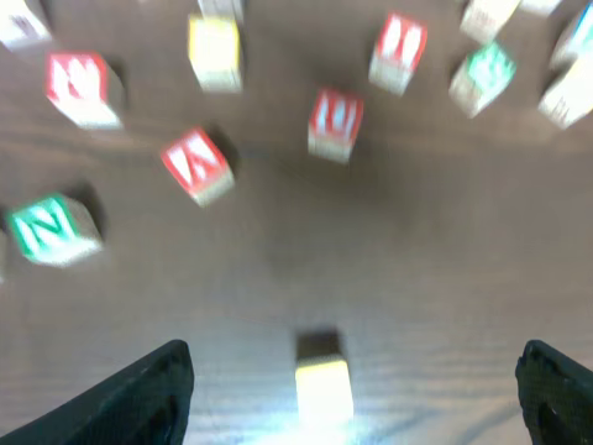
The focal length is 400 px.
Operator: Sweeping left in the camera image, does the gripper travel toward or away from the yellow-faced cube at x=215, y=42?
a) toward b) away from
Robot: a
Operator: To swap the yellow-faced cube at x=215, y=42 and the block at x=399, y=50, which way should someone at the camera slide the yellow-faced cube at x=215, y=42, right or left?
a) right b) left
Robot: a
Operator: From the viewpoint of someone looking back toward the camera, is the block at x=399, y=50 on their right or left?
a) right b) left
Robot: b
